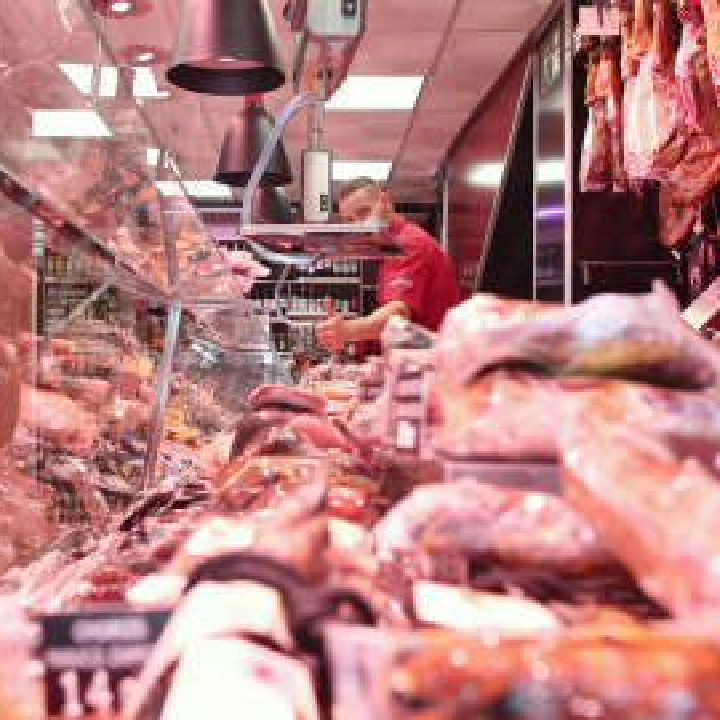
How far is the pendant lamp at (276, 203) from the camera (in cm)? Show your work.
Endpoints: (252, 206), (292, 206)
True span ≈ 28.7 cm
Span in the image = 292 - 252 = 40 px
Focal length ≈ 960 px
Depth = focal length * true span / span in the image = 960 * 28.7 / 40 = 688.8 cm
